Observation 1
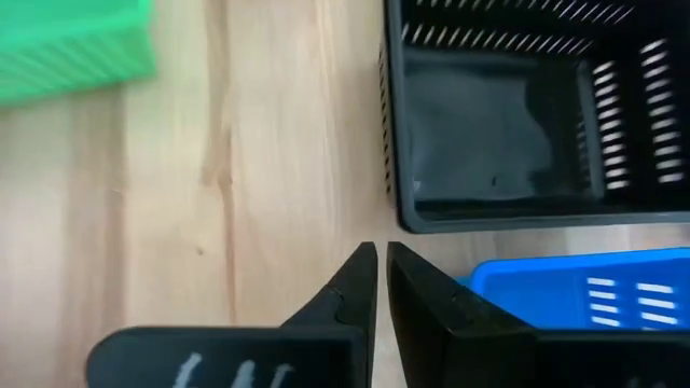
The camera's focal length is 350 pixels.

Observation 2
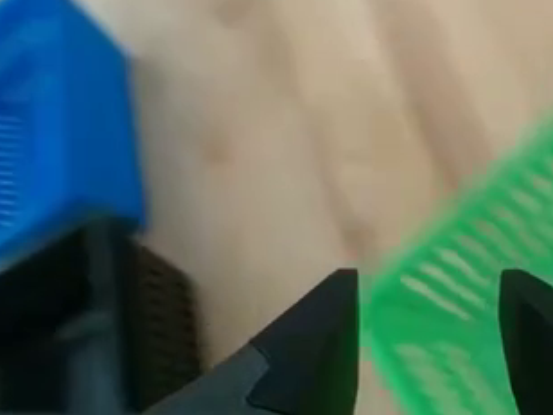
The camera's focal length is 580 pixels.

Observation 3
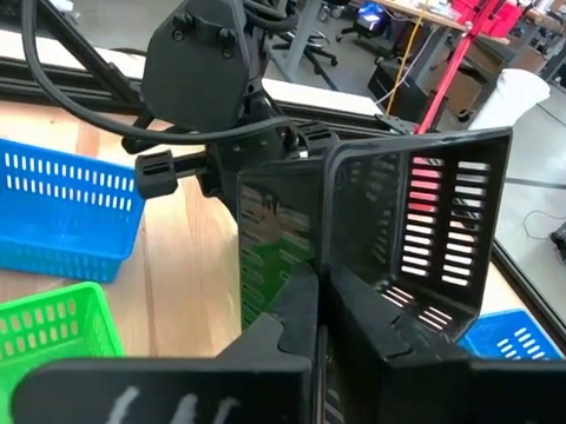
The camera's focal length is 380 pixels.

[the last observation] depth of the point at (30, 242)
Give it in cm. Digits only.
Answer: 28.2
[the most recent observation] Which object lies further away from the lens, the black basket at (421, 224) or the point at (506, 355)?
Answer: point at (506, 355)
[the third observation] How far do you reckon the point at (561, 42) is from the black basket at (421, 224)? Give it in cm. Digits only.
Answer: 384.9
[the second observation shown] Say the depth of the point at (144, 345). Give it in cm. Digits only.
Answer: 22.1
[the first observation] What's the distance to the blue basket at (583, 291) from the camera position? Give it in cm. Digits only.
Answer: 19.4
